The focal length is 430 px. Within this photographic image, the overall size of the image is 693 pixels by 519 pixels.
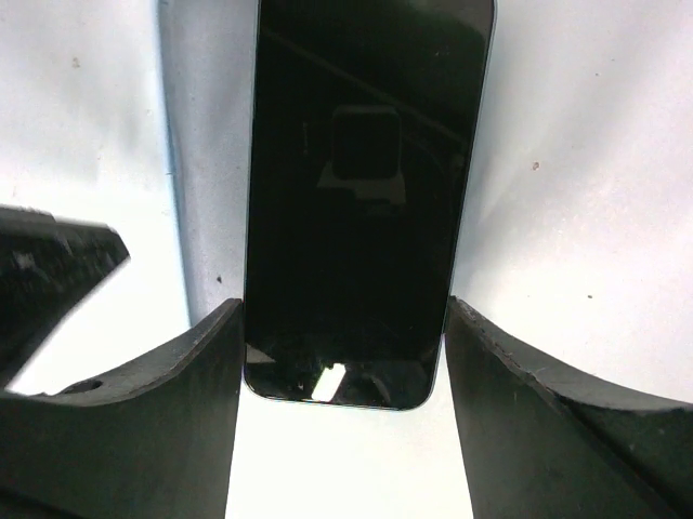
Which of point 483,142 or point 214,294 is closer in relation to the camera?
point 483,142

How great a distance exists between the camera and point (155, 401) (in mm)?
74

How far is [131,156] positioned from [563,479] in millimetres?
183

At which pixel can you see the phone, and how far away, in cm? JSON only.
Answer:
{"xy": [357, 184], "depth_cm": 14.2}

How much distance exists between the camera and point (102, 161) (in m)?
0.180

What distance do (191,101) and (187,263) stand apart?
0.067m

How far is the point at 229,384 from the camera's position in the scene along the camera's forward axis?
0.383 feet

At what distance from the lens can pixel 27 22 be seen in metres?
0.169

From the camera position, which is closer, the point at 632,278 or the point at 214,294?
the point at 632,278

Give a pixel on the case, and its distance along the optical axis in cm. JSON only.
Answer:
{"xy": [207, 162], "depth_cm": 17.1}

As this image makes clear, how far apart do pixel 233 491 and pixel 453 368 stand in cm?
15.9

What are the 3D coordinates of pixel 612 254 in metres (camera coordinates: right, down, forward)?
(0.094, -0.001, 0.151)

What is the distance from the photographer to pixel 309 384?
16.0cm

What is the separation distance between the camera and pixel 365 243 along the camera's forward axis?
0.147 meters

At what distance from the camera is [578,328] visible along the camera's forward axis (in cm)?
16.1

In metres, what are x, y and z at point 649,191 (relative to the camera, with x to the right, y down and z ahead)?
(0.101, -0.022, 0.142)

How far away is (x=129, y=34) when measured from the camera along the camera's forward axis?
162 mm

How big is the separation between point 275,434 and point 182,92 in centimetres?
15.8

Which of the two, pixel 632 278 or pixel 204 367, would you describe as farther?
pixel 632 278
